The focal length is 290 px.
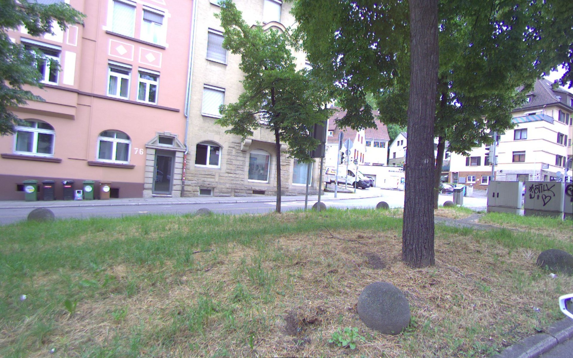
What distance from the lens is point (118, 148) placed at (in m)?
15.5

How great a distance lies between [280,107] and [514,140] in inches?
1836

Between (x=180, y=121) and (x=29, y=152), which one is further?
(x=180, y=121)

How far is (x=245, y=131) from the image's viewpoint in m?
17.8

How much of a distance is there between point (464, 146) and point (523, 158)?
129 feet

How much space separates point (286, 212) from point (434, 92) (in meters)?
4.44

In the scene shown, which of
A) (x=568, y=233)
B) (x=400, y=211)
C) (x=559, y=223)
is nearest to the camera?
(x=400, y=211)

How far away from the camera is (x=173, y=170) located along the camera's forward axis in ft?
54.4

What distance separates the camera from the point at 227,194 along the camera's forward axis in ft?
56.5

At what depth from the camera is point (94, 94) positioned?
1460 cm

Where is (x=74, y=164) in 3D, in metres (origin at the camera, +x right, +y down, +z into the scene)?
(-10.43, -0.79, 14.31)

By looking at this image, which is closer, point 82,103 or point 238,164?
point 82,103

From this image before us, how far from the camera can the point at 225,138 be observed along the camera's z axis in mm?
18035

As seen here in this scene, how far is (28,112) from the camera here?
44.3 feet

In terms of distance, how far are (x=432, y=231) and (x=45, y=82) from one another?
16.8m

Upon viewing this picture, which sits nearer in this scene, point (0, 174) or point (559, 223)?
point (559, 223)

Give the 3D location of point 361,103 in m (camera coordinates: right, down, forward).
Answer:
(1.45, -1.49, 5.83)

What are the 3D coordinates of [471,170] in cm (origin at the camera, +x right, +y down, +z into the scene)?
(3063, -166, 4920)

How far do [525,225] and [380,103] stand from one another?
4749mm

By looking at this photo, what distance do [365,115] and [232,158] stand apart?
13.4m

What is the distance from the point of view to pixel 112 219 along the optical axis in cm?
534

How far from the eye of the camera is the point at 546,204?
11093mm

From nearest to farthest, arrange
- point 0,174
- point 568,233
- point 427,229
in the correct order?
1. point 427,229
2. point 568,233
3. point 0,174
